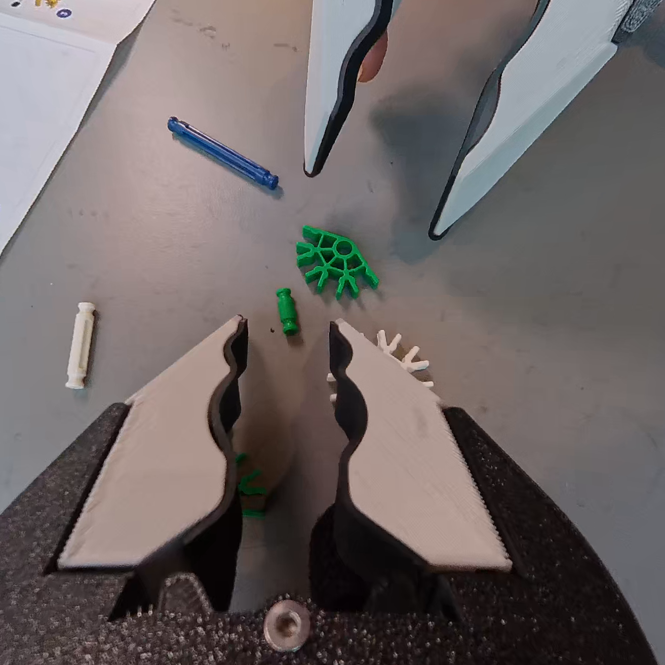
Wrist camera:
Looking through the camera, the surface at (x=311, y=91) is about 14.6 cm away.
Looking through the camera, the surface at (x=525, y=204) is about 18.7 cm away.
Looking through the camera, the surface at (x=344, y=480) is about 7.5 cm away.
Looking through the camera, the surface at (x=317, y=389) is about 15.3 cm away.
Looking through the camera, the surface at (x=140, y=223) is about 16.9 cm away.
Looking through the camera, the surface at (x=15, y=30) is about 19.4 cm away.
